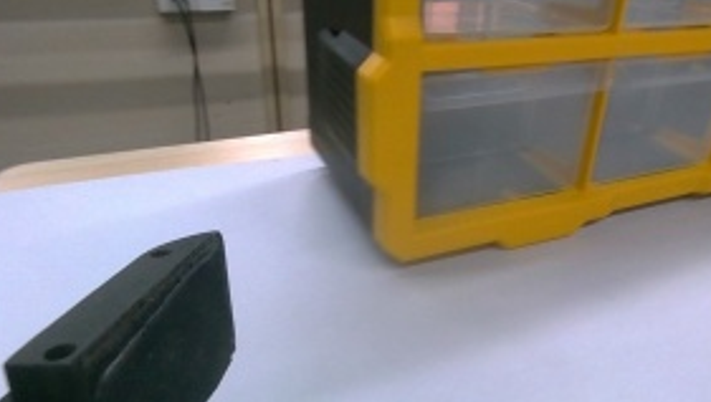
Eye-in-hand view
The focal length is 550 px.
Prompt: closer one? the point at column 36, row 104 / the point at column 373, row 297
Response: the point at column 373, row 297

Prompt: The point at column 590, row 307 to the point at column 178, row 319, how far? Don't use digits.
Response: twenty-four centimetres

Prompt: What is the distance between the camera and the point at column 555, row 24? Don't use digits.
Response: twenty-seven centimetres

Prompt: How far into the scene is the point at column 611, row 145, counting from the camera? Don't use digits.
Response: thirty-three centimetres

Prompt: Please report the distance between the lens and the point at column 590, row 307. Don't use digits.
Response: twenty-seven centimetres

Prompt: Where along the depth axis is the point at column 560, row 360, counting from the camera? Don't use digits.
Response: twenty-four centimetres

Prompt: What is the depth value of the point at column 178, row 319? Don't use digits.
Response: eight centimetres

